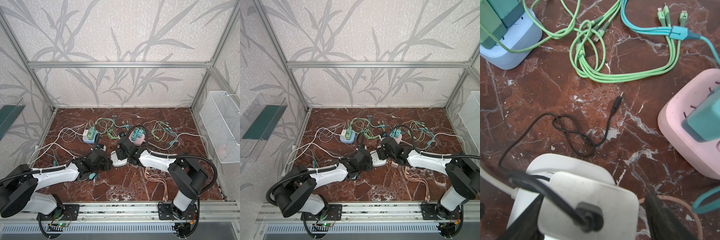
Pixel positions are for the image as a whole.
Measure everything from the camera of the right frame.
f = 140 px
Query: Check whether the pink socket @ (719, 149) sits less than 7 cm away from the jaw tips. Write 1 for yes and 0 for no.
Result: 0
